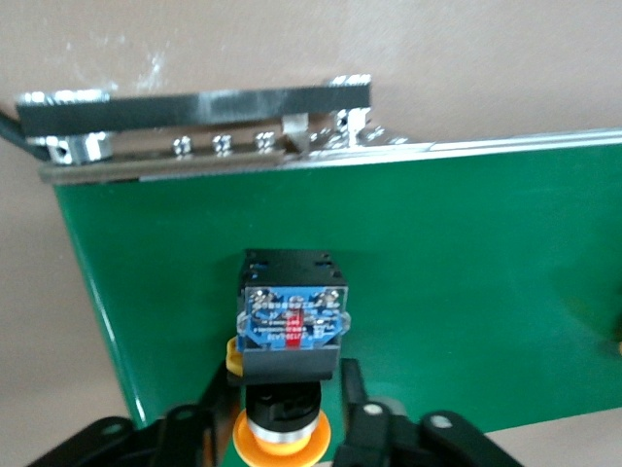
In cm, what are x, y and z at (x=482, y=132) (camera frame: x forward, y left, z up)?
(20.9, -9.4, 5.9)

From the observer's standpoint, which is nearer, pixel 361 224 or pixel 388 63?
pixel 361 224

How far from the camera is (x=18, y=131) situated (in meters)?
0.170

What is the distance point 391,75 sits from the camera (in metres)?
0.190

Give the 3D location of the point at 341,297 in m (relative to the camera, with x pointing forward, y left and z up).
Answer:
(0.123, -0.009, -0.019)

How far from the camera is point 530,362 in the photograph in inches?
7.24

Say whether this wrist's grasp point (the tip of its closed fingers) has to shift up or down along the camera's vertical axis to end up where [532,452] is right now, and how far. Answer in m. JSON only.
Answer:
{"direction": "down", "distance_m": 0.129}

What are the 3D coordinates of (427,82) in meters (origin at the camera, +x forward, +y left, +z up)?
(0.194, -0.058, 0.080)

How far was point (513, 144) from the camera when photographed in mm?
145

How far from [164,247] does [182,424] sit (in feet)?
0.195

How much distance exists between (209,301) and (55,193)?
0.064 meters

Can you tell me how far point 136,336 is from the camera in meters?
0.148

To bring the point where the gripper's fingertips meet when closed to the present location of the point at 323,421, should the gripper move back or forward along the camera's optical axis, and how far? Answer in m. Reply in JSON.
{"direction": "back", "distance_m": 0.019}

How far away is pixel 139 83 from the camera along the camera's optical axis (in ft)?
0.569

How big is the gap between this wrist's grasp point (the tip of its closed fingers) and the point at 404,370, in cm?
5.3

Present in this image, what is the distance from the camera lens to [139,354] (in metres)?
0.151

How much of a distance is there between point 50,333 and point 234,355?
0.480 feet

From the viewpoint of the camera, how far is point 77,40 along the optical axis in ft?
0.535

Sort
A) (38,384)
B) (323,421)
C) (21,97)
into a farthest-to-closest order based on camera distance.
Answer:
(38,384), (21,97), (323,421)

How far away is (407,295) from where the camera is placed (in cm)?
15.8

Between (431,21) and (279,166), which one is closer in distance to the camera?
(279,166)

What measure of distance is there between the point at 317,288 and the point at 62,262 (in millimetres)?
157

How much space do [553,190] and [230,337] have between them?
144 mm

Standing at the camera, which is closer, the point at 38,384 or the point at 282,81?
the point at 282,81

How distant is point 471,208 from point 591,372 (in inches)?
4.84

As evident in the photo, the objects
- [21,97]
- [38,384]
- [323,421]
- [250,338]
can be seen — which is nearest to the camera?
[250,338]

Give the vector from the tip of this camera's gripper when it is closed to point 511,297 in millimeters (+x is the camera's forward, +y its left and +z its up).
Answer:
(3, -99, 36)
